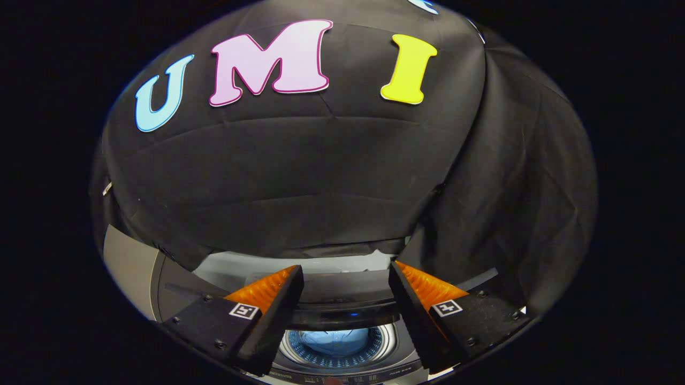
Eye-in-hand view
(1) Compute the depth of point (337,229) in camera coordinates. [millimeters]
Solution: about 840 mm
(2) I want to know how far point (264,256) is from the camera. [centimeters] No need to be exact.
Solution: about 93 cm
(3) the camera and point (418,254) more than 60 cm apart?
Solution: yes
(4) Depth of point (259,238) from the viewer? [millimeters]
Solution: about 788 mm
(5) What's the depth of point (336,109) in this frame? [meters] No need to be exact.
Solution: about 0.44 m
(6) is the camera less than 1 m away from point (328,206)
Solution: yes
